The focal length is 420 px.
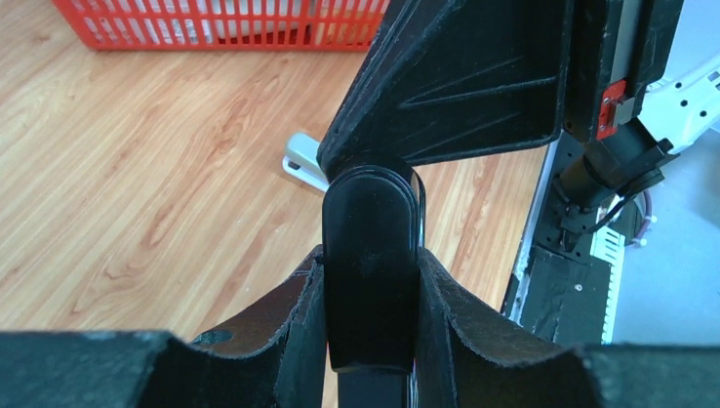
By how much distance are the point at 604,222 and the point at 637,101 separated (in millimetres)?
402

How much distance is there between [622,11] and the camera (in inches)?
4.12

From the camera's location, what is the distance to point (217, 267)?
427mm

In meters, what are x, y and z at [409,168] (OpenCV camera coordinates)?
(0.014, -0.010, 0.121)

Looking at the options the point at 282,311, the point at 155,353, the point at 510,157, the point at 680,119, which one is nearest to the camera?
the point at 155,353

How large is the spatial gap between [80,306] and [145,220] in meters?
0.096

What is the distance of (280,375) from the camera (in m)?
0.061

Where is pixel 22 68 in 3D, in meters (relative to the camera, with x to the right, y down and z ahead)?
(-0.378, -0.152, 0.484)

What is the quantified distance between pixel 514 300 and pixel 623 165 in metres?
0.183

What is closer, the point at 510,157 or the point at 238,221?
the point at 238,221

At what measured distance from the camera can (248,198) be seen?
46.5 cm

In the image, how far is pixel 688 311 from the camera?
499 millimetres

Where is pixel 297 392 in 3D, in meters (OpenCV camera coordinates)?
(-0.011, 0.033, 0.074)

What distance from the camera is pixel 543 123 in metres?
0.137

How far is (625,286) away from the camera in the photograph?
0.498 m

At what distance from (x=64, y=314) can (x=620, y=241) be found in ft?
2.027

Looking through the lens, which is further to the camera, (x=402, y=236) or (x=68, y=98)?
(x=68, y=98)

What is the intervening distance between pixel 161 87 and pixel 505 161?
1.438ft

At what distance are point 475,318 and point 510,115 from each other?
0.272ft

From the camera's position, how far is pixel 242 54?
550mm

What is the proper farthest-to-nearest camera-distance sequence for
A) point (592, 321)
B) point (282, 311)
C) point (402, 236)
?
point (592, 321), point (402, 236), point (282, 311)

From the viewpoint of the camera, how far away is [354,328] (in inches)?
4.82

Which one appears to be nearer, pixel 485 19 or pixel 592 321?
pixel 485 19
